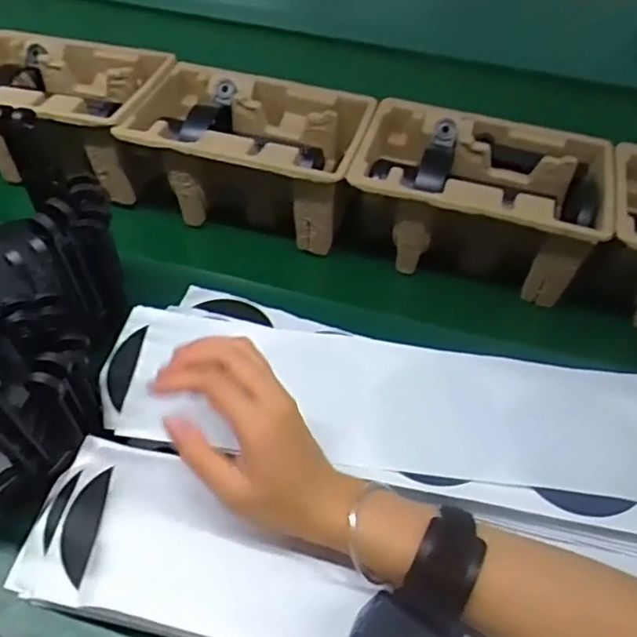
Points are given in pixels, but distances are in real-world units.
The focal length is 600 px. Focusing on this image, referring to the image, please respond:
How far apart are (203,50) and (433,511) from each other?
5.777ft

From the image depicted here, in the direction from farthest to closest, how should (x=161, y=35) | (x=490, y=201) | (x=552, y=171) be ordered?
(x=161, y=35) > (x=552, y=171) > (x=490, y=201)

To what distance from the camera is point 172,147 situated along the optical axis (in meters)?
0.555

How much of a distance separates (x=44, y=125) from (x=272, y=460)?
0.436 metres

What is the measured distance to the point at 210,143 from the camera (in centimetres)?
55.1

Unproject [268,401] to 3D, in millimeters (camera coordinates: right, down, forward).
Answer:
(-28, 47, 342)

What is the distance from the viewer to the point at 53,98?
58.1cm

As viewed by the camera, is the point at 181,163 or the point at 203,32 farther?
the point at 203,32

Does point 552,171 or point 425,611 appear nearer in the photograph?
point 425,611

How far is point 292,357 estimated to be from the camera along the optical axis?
0.474 m

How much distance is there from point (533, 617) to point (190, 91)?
56.4 centimetres

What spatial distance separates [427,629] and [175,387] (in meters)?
0.193

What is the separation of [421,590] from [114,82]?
0.563 meters

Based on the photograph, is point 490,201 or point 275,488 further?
point 490,201

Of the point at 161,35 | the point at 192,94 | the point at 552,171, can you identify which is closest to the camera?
the point at 552,171

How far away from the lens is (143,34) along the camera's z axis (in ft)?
5.717

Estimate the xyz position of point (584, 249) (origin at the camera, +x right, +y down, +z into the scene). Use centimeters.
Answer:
(20.9, -5.5, 47.5)

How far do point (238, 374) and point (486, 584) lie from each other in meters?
0.197

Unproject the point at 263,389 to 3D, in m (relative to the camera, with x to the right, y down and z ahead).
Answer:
(-0.032, 0.041, 0.345)

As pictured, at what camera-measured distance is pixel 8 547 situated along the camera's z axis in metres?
0.415

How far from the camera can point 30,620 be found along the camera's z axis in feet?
1.286

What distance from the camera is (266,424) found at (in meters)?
0.336

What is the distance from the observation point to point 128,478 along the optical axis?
1.354ft
